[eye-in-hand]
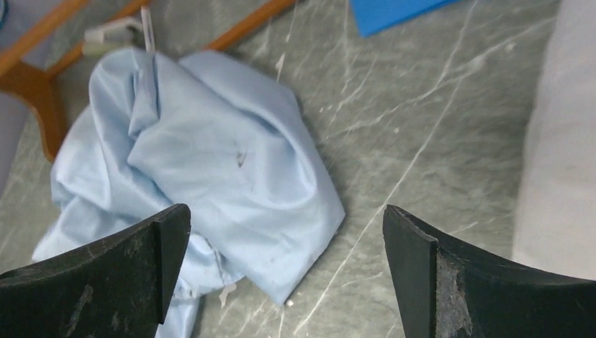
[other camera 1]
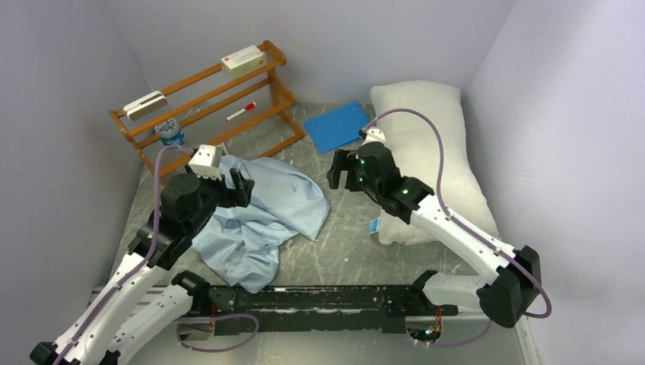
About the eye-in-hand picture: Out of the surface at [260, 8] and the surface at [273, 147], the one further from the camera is the surface at [260, 8].
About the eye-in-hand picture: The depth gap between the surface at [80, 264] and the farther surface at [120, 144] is 361 millimeters.
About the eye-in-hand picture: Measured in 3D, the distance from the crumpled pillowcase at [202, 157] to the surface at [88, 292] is 320 millimeters.
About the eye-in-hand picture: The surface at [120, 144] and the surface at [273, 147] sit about 219 millimeters from each other.
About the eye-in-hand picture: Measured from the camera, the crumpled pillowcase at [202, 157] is 389 millimeters away.
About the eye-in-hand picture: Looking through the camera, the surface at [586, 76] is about 217 millimeters away.
